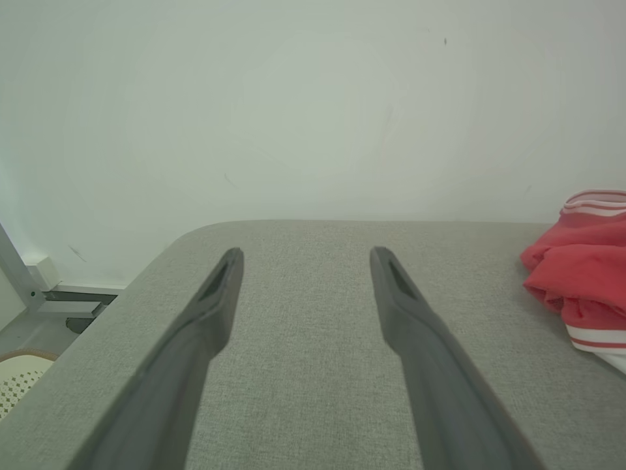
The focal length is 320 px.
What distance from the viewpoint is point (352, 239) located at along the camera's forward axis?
0.444 metres

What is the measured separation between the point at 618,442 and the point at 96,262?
102.1 centimetres

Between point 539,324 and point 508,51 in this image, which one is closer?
point 539,324

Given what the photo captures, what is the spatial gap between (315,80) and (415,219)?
333 mm

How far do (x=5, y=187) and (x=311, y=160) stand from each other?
0.793 metres

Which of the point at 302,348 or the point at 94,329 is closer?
the point at 302,348

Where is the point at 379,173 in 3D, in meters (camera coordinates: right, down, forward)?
(0.131, -0.120, 0.633)

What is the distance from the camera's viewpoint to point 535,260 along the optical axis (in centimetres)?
33.3

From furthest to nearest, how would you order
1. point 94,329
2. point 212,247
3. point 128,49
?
point 128,49
point 212,247
point 94,329

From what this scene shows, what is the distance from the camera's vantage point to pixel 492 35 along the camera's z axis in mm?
513

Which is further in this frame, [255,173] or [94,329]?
[255,173]

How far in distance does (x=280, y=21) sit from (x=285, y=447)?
23.86 inches

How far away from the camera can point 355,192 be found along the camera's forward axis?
25.83 inches

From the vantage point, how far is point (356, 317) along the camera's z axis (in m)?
0.305

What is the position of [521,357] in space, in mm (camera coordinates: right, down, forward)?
(171, 100, 255)

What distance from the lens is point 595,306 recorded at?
0.242 m

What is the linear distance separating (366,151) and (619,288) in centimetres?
45.3

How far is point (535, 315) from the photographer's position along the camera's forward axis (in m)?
0.292

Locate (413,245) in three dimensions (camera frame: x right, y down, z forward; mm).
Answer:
(132, 13, 418)

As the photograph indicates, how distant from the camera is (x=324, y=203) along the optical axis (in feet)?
2.213

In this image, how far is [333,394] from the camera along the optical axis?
0.242 metres

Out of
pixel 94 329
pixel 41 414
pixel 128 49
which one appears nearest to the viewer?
pixel 41 414
